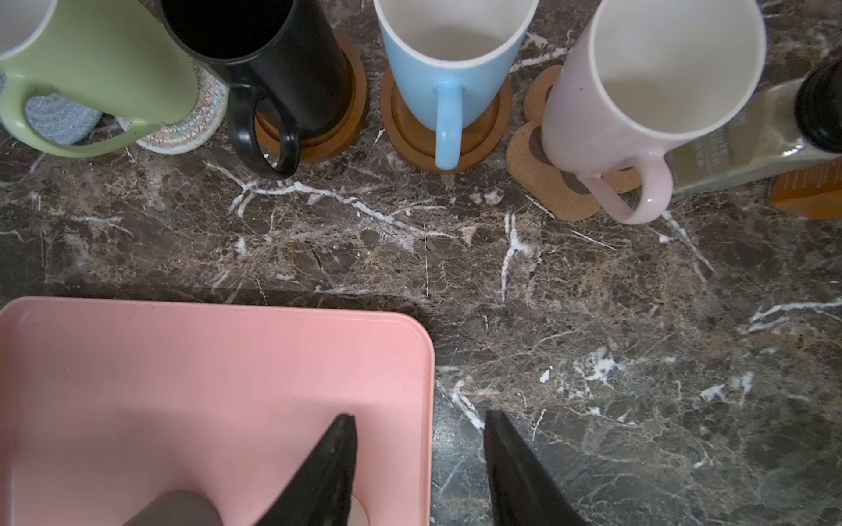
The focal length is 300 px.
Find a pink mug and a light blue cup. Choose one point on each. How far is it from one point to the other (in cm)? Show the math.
Pink mug: at (662, 70), depth: about 18.0 cm
Light blue cup: at (445, 84), depth: about 15.1 cm
Gap across the image: about 13.6 cm
Depth gap = 18.0 - 15.1 = 2.9 cm
Total distance = sqrt(gap across the image^2 + depth gap^2) = sqrt(13.6^2 + 2.9^2) = 13.9 cm
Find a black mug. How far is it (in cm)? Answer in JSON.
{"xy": [294, 44], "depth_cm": 16.2}
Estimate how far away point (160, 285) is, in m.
0.261
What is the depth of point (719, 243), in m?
0.243
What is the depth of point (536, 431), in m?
0.247
